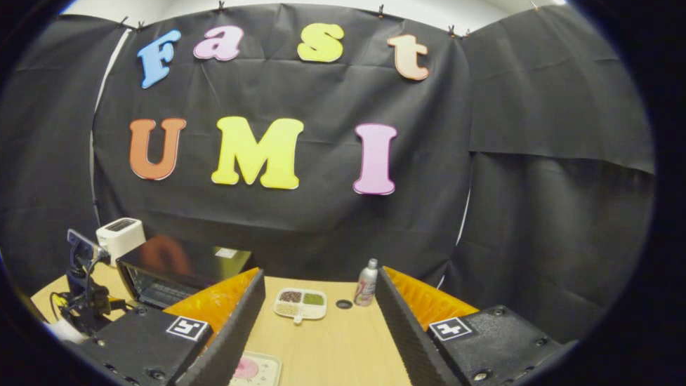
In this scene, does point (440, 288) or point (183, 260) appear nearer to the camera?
point (183, 260)

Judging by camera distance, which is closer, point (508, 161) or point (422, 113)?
point (508, 161)

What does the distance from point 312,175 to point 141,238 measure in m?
0.793

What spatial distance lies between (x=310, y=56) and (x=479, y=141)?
2.617ft

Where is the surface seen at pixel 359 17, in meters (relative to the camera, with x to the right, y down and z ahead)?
(0.112, -0.943, 0.752)

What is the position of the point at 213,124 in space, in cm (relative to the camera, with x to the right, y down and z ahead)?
(-49.7, -30.1, 72.7)

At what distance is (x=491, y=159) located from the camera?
28.33 inches

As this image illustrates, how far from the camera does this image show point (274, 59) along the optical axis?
729mm

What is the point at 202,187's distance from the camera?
2.426ft

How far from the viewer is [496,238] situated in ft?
2.153

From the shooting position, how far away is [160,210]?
0.715 m

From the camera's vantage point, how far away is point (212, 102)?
0.712 meters

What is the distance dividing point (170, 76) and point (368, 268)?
1.179 m

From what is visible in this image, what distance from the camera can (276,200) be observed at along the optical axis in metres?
0.794

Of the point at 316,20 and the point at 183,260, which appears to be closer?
the point at 183,260

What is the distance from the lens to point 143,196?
0.693 m

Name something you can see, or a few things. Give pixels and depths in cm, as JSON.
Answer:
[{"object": "oven", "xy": [175, 269], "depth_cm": 40.1}, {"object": "small bottle", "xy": [367, 283], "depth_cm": 63.3}]

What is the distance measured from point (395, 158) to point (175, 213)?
91.7 cm
